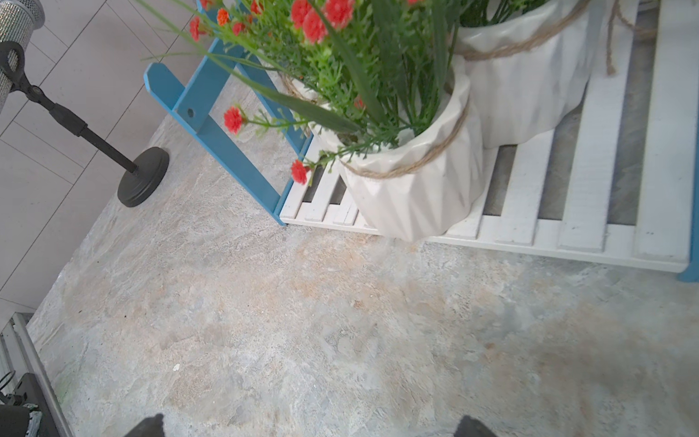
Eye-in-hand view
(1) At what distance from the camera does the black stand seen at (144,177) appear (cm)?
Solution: 51.9 cm
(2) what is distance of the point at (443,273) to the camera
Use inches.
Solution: 9.2 in
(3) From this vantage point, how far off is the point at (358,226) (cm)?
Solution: 26.7 cm
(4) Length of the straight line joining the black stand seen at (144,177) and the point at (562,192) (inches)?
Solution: 23.1 in
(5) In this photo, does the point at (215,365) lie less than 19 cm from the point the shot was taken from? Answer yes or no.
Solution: No
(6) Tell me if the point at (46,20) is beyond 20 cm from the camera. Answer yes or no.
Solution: Yes
